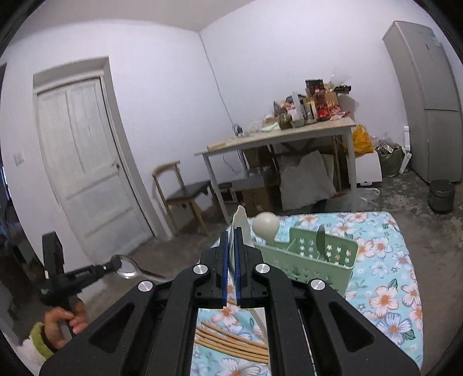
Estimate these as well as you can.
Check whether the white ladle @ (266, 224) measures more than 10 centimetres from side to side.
nope
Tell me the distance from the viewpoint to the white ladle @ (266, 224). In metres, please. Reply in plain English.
The camera sees the white ladle @ (266, 224) at a depth of 0.348 metres.
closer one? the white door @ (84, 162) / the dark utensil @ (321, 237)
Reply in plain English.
Of the white door @ (84, 162) and the dark utensil @ (321, 237), the shallower in depth is the dark utensil.
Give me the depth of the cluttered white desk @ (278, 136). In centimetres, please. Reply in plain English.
Measured from the camera, the cluttered white desk @ (278, 136) is 102.3 centimetres away.
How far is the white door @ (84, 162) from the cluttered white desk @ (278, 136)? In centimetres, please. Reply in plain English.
The distance of the white door @ (84, 162) from the cluttered white desk @ (278, 136) is about 170.8 centimetres.
